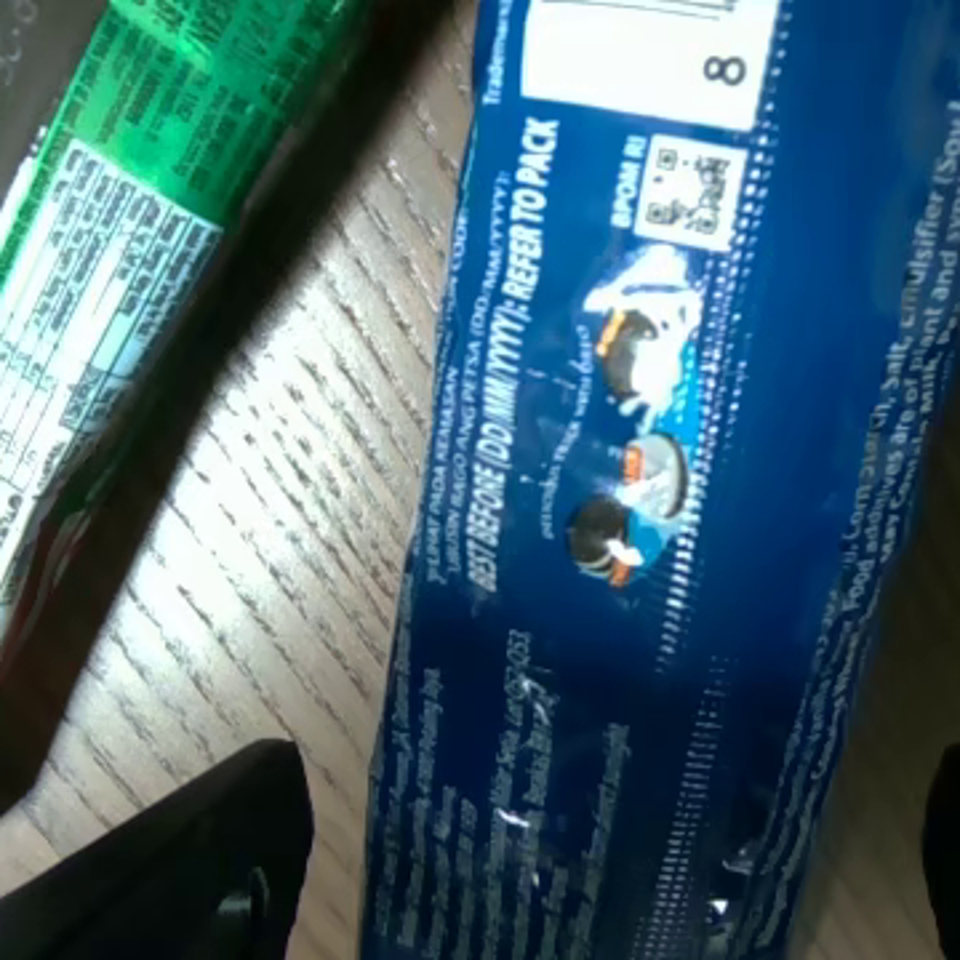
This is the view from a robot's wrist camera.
<question>What planar nudge makes the fingers point straight at the blue packet seen at x=748, y=156 in inches?</question>
<answer>0.4 in right and 2.6 in up, roughly.</answer>
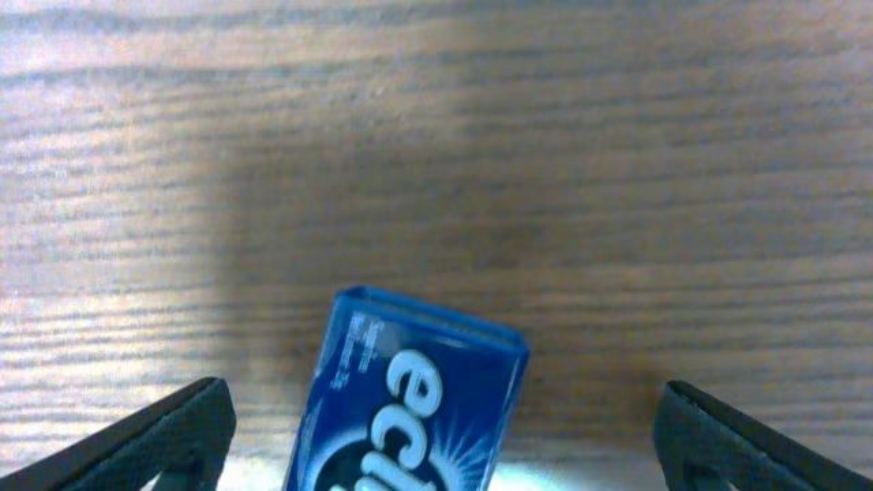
<question>What planar nudge makes the fingers point straight at the blue packet seen at x=419, y=368 in inches?</question>
<answer>0.1 in left and 0.6 in up, roughly.</answer>
